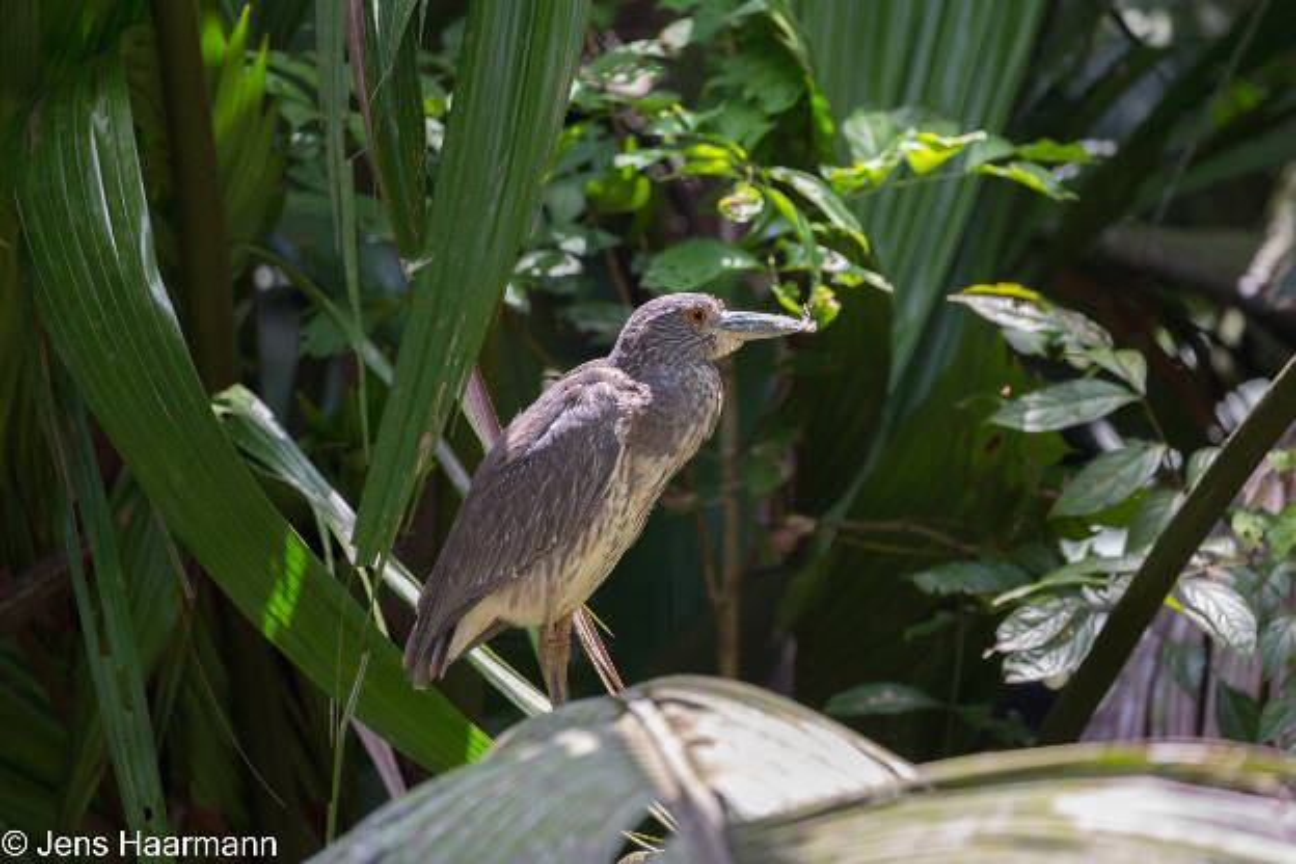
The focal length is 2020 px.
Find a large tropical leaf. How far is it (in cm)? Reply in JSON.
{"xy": [181, 420], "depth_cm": 123.4}
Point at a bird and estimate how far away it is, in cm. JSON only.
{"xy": [580, 484], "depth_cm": 126.4}
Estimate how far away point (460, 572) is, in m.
1.26
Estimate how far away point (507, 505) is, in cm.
126.9
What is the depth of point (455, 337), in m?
0.97
